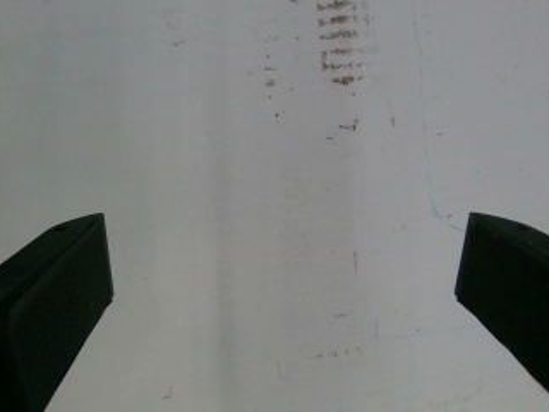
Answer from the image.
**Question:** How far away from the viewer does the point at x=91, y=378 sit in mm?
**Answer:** 234 mm

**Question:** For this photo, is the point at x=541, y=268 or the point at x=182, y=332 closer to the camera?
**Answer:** the point at x=541, y=268

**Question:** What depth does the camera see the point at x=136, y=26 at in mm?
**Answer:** 243 mm

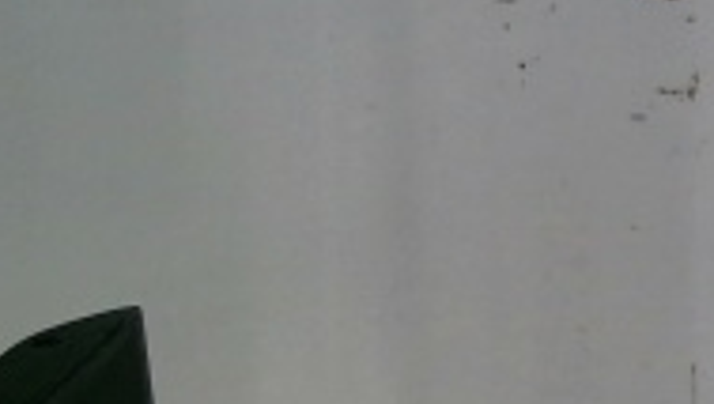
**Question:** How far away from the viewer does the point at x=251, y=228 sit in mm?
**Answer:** 259 mm

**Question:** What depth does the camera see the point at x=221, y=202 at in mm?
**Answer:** 260 mm

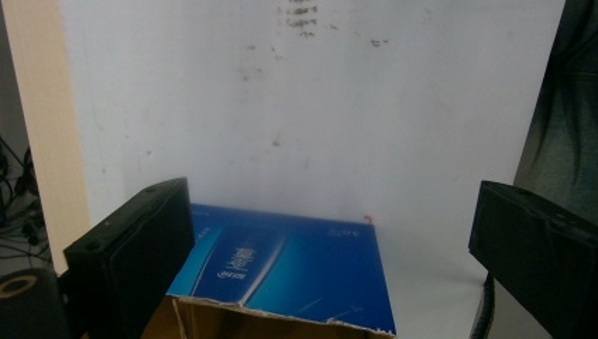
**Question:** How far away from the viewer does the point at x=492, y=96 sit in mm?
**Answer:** 302 mm

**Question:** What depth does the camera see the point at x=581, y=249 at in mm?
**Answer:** 61 mm

